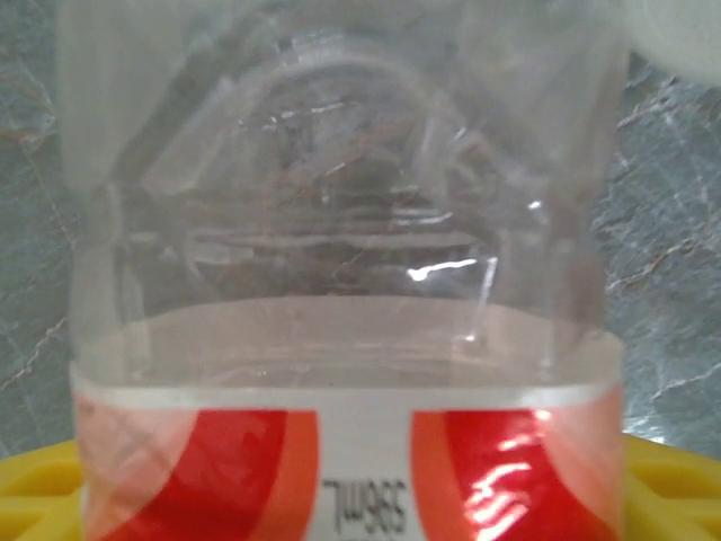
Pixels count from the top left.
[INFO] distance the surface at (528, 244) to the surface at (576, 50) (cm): 4.1
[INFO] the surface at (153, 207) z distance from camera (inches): 3.8
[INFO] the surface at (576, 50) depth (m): 0.090
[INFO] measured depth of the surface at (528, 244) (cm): 9.3
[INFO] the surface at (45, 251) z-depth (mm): 97
